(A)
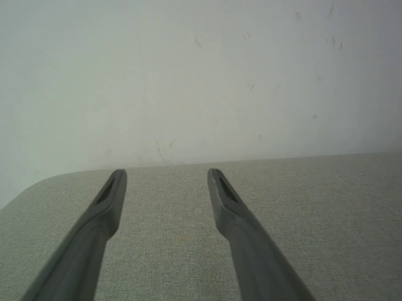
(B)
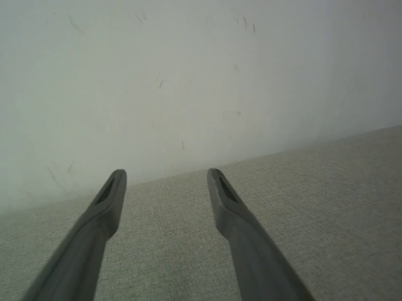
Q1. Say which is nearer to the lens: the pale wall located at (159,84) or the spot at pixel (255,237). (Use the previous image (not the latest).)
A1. The spot at pixel (255,237), it seems.

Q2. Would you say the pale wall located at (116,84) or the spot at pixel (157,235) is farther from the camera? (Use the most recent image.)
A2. The pale wall located at (116,84) sits farther back.

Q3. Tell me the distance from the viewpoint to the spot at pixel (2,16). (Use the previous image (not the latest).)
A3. Depth: 36.2 cm.

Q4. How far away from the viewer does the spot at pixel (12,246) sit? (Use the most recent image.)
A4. Its depth is about 21.4 cm.

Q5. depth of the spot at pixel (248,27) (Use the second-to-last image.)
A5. It's about 41.6 cm away.

